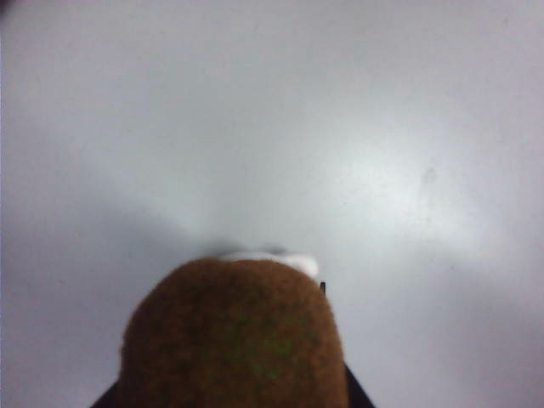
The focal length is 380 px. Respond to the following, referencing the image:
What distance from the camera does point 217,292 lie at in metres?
0.074

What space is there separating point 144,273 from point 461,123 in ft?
0.511

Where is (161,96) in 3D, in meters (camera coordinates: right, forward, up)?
(-0.050, 0.166, 0.047)

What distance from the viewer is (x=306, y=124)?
171 millimetres

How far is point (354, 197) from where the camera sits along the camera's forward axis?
172 millimetres

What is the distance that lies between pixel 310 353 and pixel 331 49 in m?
0.141

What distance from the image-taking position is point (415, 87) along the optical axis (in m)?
0.174

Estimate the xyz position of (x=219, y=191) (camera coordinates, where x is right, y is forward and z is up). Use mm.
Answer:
(-26, 168, 6)

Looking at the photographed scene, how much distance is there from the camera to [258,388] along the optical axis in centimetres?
6.2

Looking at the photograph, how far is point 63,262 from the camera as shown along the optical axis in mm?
163

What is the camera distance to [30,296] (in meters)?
0.162

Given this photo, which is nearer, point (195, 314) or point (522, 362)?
point (195, 314)

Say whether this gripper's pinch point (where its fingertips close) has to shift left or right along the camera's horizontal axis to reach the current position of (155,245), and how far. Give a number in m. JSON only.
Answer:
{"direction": "left", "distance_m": 0.044}

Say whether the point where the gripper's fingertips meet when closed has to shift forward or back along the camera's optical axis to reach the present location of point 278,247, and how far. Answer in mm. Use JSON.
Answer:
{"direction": "forward", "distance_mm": 75}

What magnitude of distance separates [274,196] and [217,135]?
0.120 feet

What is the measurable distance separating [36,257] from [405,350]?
16.5cm

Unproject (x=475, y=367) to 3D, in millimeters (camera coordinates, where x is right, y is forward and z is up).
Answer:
(90, 177, -74)

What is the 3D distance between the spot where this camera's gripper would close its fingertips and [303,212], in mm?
86

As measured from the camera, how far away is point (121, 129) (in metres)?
0.165

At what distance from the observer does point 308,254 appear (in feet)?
0.561

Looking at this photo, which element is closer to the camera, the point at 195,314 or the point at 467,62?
the point at 195,314

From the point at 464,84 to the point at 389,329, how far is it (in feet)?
0.380

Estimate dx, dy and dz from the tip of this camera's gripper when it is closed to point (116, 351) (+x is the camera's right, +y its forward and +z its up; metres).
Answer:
(-0.060, 0.070, -0.024)
